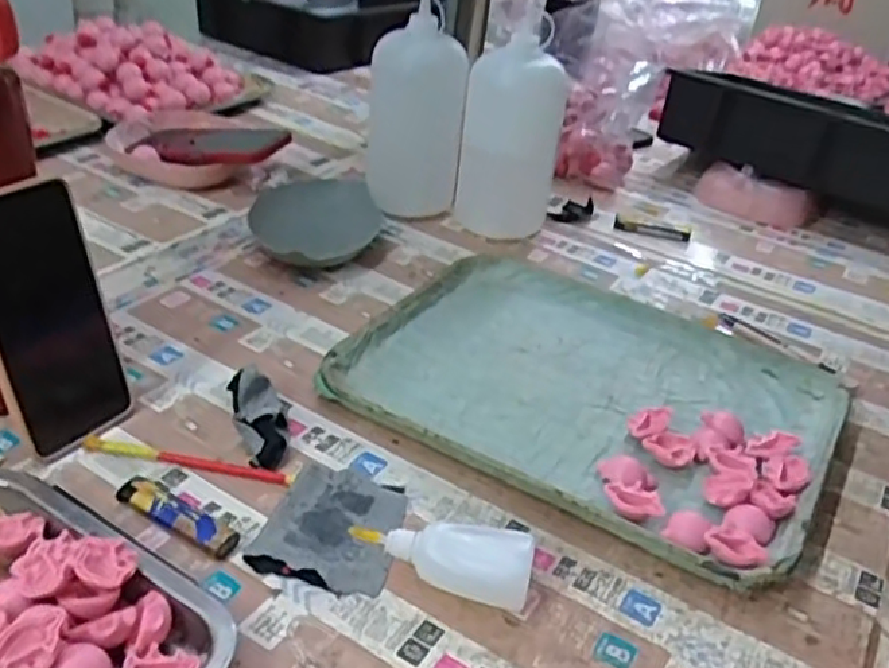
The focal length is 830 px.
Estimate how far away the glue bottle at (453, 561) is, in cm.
46.6
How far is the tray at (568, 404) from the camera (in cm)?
62.5
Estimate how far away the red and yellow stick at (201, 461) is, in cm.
53.2
